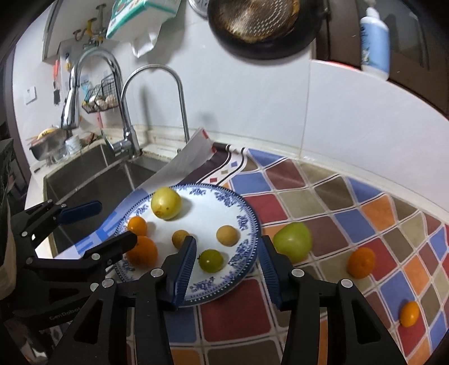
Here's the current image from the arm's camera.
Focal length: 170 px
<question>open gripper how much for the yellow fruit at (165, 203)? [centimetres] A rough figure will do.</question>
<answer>about 5 centimetres</answer>
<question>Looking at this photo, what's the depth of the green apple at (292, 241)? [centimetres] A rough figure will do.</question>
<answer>about 18 centimetres</answer>
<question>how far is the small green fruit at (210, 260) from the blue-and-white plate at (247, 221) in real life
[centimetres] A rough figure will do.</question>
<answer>about 8 centimetres</answer>
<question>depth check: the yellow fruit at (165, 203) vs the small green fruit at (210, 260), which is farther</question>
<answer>the yellow fruit</answer>
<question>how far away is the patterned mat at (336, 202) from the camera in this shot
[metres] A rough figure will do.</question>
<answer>about 0.28 metres</answer>
